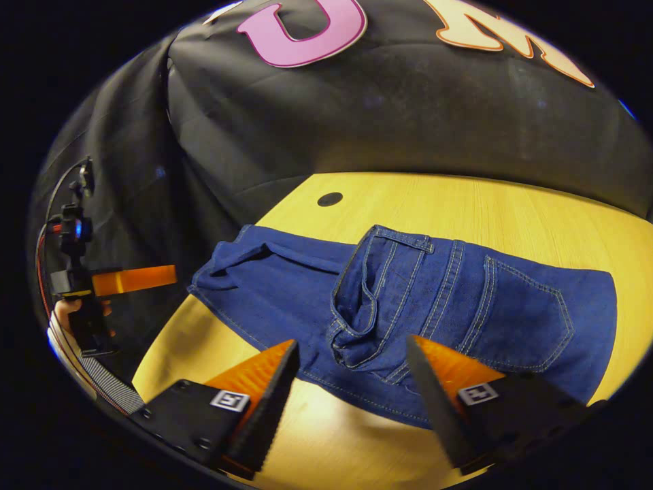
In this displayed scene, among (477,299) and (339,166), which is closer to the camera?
(477,299)

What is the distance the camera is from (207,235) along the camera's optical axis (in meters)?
0.653

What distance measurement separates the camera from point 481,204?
1.036 feet

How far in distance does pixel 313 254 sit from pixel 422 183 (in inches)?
11.84

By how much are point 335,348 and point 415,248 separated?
14.0 cm

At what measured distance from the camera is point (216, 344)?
0.265 meters

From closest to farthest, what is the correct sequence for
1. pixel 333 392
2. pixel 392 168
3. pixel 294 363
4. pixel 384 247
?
pixel 294 363 → pixel 333 392 → pixel 384 247 → pixel 392 168

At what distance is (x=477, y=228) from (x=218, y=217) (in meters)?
0.746

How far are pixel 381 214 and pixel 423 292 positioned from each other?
0.777 feet

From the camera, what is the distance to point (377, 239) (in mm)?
239

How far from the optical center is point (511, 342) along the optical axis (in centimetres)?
11.9

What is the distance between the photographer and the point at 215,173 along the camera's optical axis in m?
0.665

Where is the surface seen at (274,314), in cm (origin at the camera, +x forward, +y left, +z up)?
(26.2, 6.9, -10.0)

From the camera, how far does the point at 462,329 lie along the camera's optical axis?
5.60 inches

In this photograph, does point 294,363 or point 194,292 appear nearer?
point 294,363

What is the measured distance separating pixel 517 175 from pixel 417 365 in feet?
1.535

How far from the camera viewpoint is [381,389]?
0.514ft

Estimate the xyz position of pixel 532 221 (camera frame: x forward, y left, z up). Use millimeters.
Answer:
(240, -343, 49)

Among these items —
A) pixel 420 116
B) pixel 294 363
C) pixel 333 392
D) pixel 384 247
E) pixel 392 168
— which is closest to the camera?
pixel 294 363

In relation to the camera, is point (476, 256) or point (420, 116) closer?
point (476, 256)

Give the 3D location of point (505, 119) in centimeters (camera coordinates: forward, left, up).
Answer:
(22.2, -30.4, 26.2)

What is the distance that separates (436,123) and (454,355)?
1.398 feet

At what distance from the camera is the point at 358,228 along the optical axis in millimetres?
378
